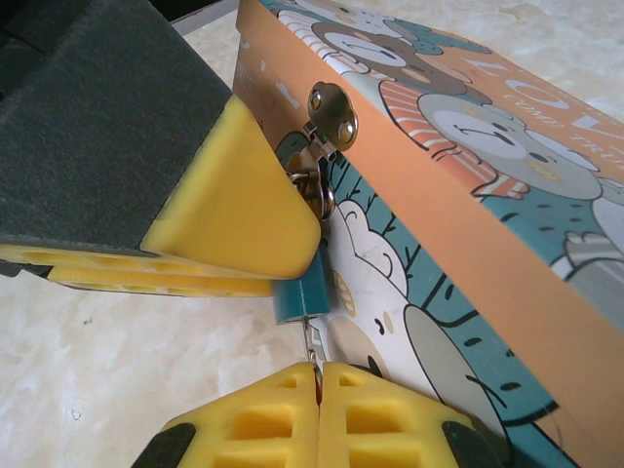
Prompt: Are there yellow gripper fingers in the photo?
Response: Yes, there are yellow gripper fingers in view.

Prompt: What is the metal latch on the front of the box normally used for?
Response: Keeping the lid closed

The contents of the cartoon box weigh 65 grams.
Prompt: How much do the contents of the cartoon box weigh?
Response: 65 grams

Prompt: what is distance of the hasp at pixel (332, 110) to the camera
Response: Around 8.9 centimetres

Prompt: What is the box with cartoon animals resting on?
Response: The box is resting on a pale, marbled surface.

Prompt: Determine whether the padlock at pixel (297, 294) is positioned at a distance of less than 7 centimetres from the camera. Yes or no?
Response: No

Prompt: How far back from the lens is the tin at pixel (468, 146)?
Response: Around 7.3 centimetres

